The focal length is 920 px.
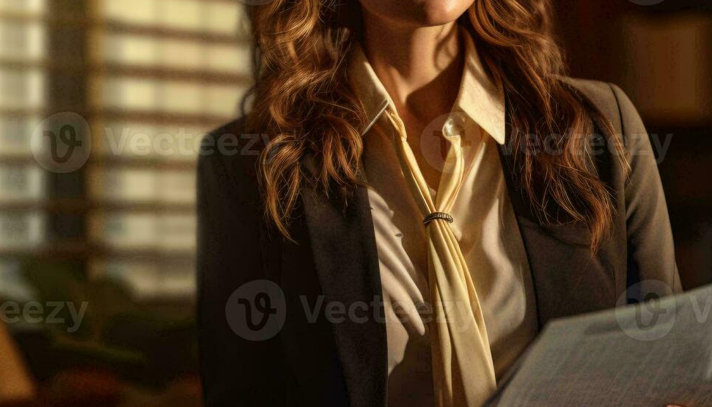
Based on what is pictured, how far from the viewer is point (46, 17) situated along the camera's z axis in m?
2.34

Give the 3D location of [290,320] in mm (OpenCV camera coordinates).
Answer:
(-81, 145, 1153)

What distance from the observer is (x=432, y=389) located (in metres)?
1.14

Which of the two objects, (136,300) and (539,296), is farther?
(136,300)

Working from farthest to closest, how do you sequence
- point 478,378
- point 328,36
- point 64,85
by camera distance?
point 64,85 > point 328,36 > point 478,378

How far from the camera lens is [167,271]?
2.51 metres

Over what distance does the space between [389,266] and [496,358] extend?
0.17 metres

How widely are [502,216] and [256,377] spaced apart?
39 centimetres

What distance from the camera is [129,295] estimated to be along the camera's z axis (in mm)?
2429

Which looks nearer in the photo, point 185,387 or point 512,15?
point 512,15

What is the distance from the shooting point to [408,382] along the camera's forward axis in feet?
3.74

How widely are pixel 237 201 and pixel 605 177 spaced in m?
0.49

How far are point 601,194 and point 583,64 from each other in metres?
1.54

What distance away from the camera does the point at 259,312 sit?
49.3 inches

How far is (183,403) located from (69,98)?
855 mm

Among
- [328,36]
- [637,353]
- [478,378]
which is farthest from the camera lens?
[328,36]

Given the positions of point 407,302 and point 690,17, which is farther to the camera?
point 690,17

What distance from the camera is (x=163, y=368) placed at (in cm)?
246

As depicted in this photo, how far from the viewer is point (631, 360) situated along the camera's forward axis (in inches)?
26.0

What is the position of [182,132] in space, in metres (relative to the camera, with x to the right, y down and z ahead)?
(-0.47, -0.19, 2.53)

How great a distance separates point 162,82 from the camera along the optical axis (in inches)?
97.9

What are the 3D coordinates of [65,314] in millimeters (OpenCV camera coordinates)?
(-740, 283, 2400)

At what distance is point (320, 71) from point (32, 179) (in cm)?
136
